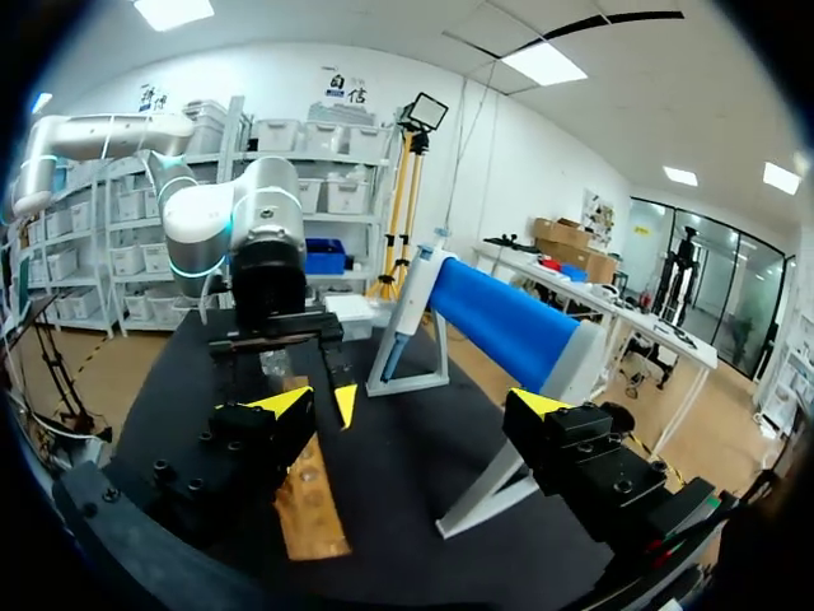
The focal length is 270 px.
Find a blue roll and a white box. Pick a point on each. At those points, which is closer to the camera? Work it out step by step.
Blue roll: at (522, 331), depth ≈ 21.8 cm
White box: at (346, 194), depth ≈ 165.4 cm
Depths: 21.8 < 165.4
Closer: blue roll
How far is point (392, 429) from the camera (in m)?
0.388
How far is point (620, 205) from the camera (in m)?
3.854
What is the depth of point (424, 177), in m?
2.404
